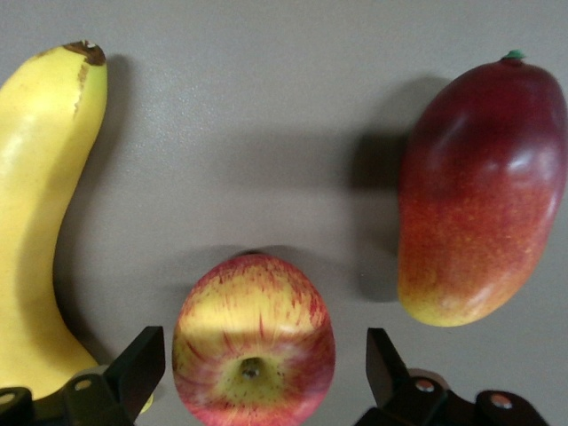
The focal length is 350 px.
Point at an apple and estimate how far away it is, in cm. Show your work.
Pixel: (253, 348)
Edges: (173, 339), (334, 339)
Size in pixels = 334 - 173 = 161 px
True size ≈ 6.5 cm
Depth = focal length × true size / size in pixels = 350 × 6.5 / 161 = 14.1 cm
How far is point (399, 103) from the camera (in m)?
0.176
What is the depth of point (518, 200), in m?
0.129
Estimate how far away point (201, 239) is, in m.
0.186
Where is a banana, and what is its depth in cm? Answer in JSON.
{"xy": [54, 97], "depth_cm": 13.7}
